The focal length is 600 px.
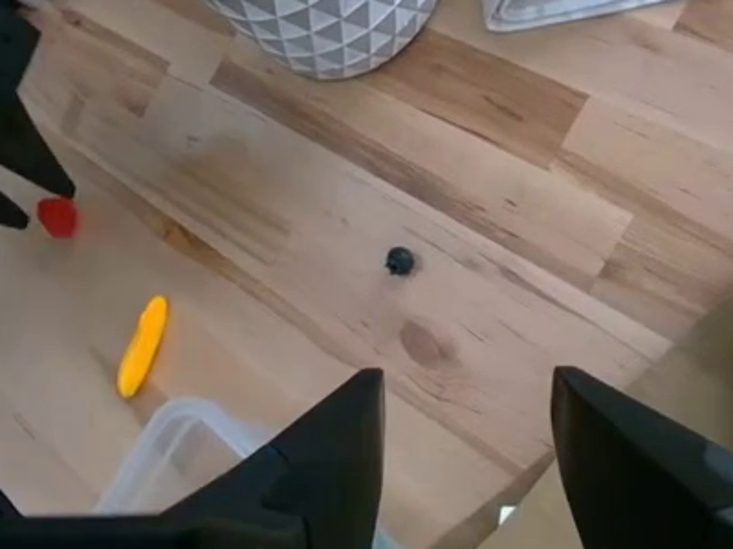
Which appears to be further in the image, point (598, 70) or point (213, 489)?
point (598, 70)

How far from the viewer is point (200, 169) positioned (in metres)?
0.398

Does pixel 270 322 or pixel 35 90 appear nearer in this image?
pixel 270 322

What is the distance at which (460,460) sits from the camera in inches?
11.56

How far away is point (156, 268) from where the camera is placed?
40.1 cm

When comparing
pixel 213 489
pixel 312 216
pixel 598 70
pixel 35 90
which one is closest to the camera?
pixel 213 489

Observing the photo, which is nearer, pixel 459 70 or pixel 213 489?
pixel 213 489

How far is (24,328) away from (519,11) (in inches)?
15.46

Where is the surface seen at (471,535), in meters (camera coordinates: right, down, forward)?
(0.052, 0.128, 0.284)

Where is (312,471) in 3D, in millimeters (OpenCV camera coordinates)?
(-6, 22, 68)

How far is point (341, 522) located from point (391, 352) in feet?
0.816

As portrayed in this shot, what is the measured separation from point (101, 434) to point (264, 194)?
0.190 m

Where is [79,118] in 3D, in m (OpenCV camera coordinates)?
(-0.208, -0.114, 0.457)

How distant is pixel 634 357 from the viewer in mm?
265

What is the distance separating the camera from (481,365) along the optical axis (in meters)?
0.297

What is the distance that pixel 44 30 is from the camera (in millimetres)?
491

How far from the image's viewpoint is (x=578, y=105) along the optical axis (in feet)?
0.970

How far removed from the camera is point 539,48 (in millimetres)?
309

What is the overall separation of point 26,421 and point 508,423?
33.8cm

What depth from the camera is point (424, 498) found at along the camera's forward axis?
0.299 m

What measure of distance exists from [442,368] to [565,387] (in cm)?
21.2

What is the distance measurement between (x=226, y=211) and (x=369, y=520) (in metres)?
0.318

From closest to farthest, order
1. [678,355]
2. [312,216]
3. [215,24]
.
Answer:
[678,355] → [312,216] → [215,24]
